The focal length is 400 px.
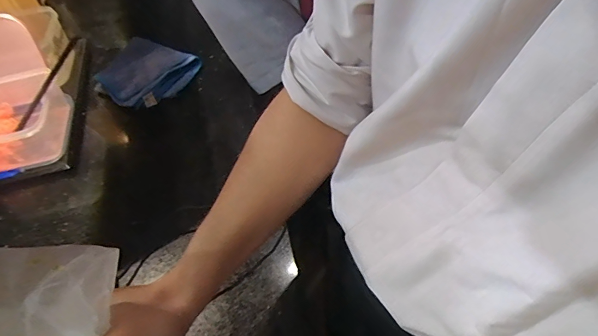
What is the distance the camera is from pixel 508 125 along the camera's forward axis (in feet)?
0.653

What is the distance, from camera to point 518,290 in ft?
0.653

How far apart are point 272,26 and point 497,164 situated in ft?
1.678

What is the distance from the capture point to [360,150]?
0.306 m

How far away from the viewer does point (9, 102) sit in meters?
0.643

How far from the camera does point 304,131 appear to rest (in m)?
0.356

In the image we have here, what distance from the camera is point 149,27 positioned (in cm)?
98.5

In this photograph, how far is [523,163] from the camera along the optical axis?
19.9 cm

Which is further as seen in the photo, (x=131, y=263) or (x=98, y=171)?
(x=98, y=171)

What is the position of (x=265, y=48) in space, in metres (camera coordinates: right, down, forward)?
(-0.056, -0.203, 0.672)

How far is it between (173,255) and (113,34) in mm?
579

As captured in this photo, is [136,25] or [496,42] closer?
[496,42]

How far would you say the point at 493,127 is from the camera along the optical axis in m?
0.207

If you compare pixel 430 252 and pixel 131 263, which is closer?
pixel 430 252

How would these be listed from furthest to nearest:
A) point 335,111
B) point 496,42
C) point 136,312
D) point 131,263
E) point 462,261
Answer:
point 131,263
point 335,111
point 136,312
point 462,261
point 496,42

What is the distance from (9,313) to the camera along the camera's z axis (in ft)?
0.671

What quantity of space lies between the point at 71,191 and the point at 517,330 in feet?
1.985

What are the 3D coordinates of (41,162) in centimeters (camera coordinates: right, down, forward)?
(-39.4, -0.9, 60.6)

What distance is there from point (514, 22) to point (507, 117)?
4.5cm

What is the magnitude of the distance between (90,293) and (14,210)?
417 mm

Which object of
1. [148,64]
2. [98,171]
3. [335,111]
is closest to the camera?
[335,111]

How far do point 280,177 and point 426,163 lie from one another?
0.134m

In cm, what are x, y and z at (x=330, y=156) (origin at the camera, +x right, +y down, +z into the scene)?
(2.9, -1.0, 36.8)
